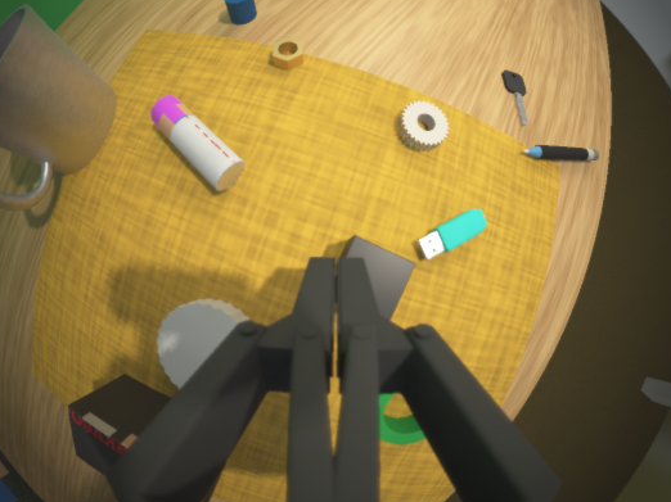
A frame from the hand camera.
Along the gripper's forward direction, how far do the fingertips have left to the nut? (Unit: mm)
99

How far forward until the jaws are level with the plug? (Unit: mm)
42

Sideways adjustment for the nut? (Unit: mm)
left 35

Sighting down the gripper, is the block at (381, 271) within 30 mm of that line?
yes

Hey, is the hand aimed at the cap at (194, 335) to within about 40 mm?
no

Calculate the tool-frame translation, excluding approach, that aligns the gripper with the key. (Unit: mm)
right 143; up 93

